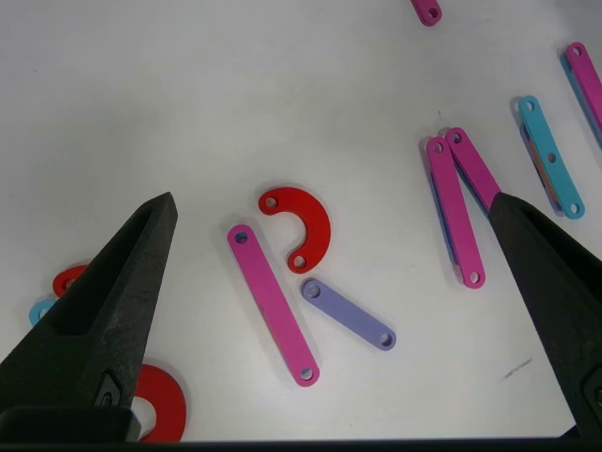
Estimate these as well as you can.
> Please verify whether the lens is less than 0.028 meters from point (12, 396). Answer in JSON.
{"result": false}
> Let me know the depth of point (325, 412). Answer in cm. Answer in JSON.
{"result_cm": 31.2}
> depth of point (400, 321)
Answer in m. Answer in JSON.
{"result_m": 0.330}
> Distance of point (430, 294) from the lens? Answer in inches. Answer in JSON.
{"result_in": 13.3}
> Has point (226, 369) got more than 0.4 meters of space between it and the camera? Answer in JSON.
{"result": false}
